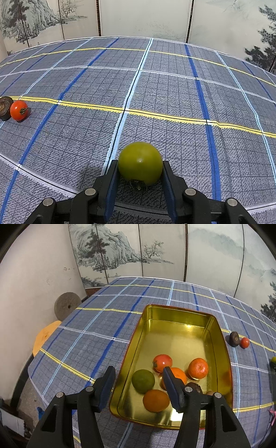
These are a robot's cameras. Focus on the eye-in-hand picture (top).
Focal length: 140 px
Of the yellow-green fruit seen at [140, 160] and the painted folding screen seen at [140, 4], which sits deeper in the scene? painted folding screen
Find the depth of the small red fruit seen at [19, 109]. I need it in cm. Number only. 15.2
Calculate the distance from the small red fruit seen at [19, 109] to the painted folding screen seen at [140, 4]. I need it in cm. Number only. 72.9
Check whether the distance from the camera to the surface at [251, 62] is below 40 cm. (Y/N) N.
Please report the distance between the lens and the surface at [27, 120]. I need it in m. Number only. 0.164
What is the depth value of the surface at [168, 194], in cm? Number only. 7.7
